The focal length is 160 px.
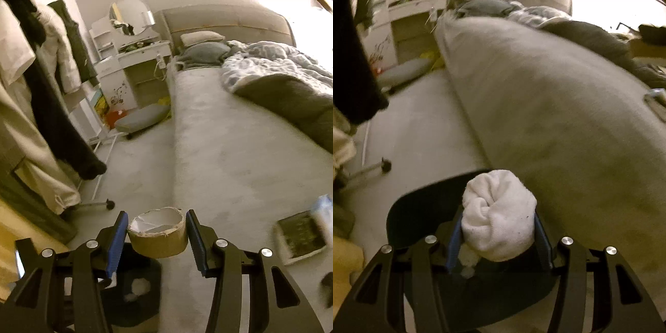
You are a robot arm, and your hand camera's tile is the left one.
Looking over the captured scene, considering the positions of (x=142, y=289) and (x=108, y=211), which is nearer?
(x=142, y=289)

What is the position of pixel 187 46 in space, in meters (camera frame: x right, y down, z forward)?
(0.181, -0.951, 0.980)

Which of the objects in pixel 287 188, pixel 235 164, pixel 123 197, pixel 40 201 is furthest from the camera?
pixel 123 197

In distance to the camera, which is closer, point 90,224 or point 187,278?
point 187,278

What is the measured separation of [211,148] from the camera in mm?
293

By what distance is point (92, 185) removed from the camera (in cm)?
91.9

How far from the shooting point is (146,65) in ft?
4.405

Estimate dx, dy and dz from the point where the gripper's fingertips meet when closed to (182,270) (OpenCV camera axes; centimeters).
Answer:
(2.8, 8.5, 3.5)

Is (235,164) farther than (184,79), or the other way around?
(184,79)

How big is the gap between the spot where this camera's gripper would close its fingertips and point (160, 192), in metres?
0.678

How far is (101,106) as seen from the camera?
1.372 meters

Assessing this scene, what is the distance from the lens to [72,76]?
66.5 centimetres

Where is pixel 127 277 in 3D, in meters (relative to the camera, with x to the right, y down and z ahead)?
(-0.147, 0.429, 0.483)

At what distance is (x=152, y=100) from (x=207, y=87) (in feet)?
3.943

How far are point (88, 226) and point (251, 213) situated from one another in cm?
82.1

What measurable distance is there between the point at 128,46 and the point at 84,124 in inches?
37.61

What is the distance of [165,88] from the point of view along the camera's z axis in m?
1.515

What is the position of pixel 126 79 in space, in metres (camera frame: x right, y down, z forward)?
(-0.379, -0.851, 1.328)

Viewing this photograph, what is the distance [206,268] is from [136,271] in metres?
0.579

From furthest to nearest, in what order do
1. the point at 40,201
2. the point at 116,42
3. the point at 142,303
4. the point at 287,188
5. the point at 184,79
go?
the point at 116,42
the point at 184,79
the point at 40,201
the point at 142,303
the point at 287,188

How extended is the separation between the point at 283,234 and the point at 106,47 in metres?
1.910

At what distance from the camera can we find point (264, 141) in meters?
0.262

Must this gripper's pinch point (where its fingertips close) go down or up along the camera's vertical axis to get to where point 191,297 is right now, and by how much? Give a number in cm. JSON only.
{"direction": "down", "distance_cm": 10.3}

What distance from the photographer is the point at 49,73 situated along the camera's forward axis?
1.120ft

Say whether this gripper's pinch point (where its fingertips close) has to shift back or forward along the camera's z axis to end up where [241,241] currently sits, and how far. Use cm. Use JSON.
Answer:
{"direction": "forward", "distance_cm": 2.8}

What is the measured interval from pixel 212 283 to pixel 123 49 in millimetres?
1867

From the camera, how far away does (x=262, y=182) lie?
20.4 cm
